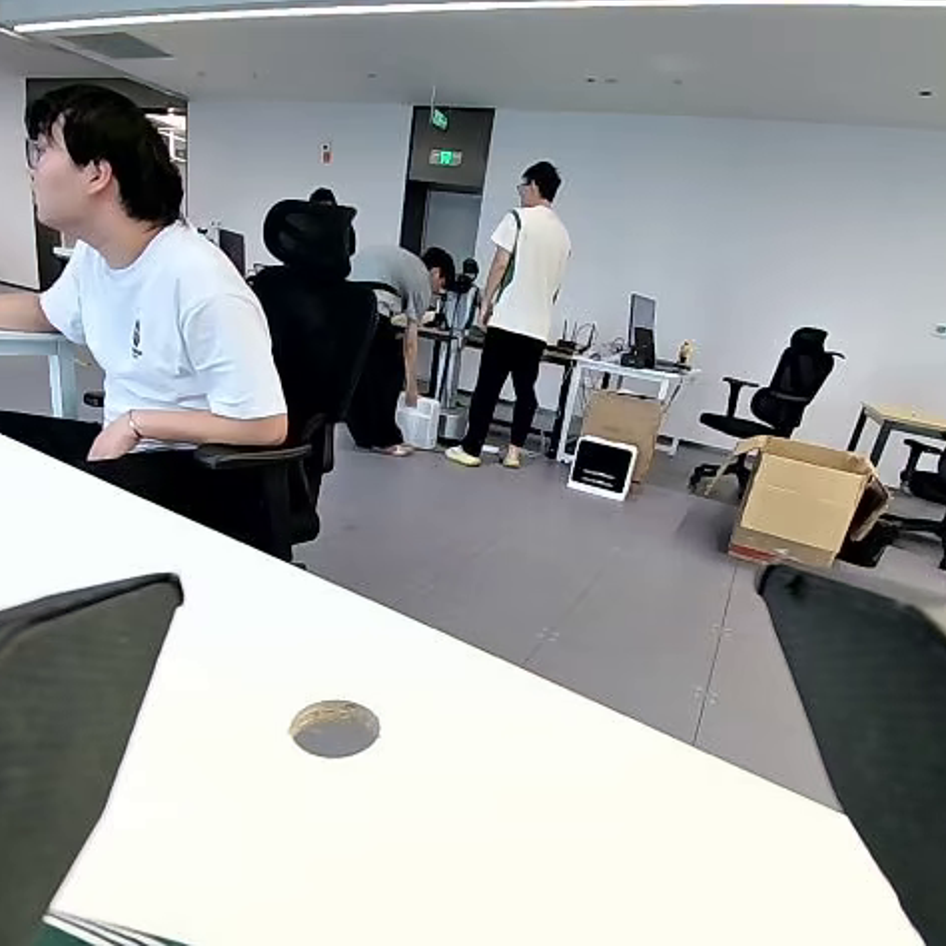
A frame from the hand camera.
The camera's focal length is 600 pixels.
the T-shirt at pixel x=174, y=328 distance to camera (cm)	101.3
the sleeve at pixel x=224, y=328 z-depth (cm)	100.8
